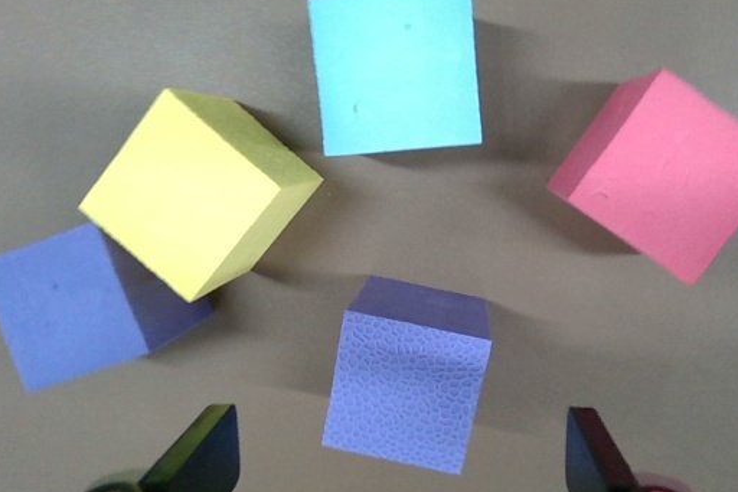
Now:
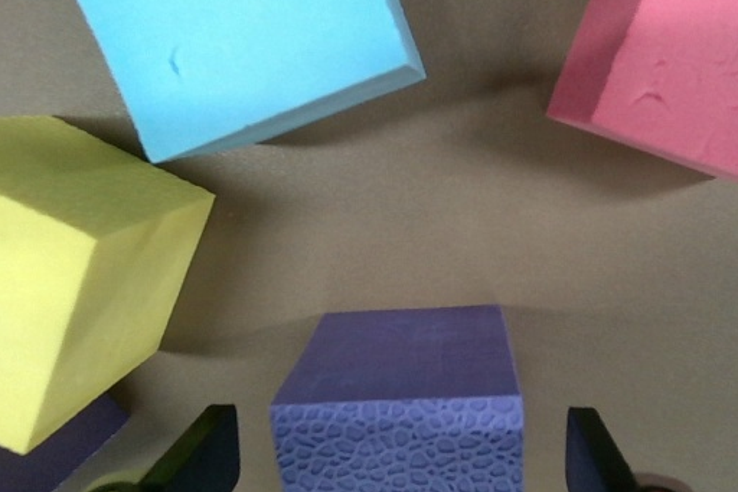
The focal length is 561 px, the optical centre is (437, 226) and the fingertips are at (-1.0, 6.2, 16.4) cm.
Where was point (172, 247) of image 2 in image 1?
[293, 205]
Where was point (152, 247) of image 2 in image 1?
[289, 201]
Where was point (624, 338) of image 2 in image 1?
[559, 341]
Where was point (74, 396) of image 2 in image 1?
[219, 278]
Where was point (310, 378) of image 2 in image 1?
[367, 303]
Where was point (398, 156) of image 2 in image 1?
[447, 187]
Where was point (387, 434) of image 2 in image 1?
[408, 344]
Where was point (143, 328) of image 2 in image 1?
[256, 251]
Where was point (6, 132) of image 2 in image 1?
[221, 108]
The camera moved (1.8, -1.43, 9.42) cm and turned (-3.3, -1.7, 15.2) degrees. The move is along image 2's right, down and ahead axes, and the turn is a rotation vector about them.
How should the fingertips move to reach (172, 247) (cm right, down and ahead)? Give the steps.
In image 1: (293, 205)
Lens distortion: small
With the camera's turn undone = (293, 205) rotated by (3.3, 1.7, -15.2) degrees = (305, 209)
Shift in x = 305 - 172 = 133 px
Pixels from centre = 305 - 437 = -132 px
Depth = (focal length * move right - pixels from centre * move ahead) / shift = (561 * 1.8 - (-132) * 9.42) / 133 = (1009.8 - (-1243.44)) / 133 = 2253.24 / 133 = 16.9 cm
Right of the camera = (x - centre x) * depth / focal length = (172 - 437) * 16.9 / 561 = -8.0 cm
Down from the camera = (y - centre y) * depth / focal length = (247 - 226) * 16.9 / 561 = 0.6 cm
From the fingertips = (right, down, depth) - fingertips = (-8.0, 0.6, 16.9) - (-1.0, 6.2, 16.4) = (-7.0, -5.6, 0.5) cm
Between the fingers? no
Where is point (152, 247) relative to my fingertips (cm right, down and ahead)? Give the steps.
In image 1: (289, 201)
Lens distortion: small
With the camera's turn undone = (289, 201) rotated by (3.3, 1.7, -15.2) degrees = (301, 207)
Shift in x = 301 - 152 = 149 px
Pixels from centre = 301 - 437 = -136 px
Depth = (focal length * move right - pixels from centre * move ahead) / shift = (561 * 1.8 - (-136) * 9.42) / 149 = (1009.8 - (-1281.12)) / 149 = 2290.92 / 149 = 15.4 cm
Right of the camera = (x - centre x) * depth / focal length = (152 - 437) * 15.4 / 561 = -7.8 cm
Down from the camera = (y - centre y) * depth / focal length = (247 - 226) * 15.4 / 561 = 0.6 cm
From the fingertips = (right, down, depth) - fingertips = (-7.8, 0.6, 15.4) - (-1.0, 6.2, 16.4) = (-6.8, -5.6, -1.0) cm
Between the fingers? no
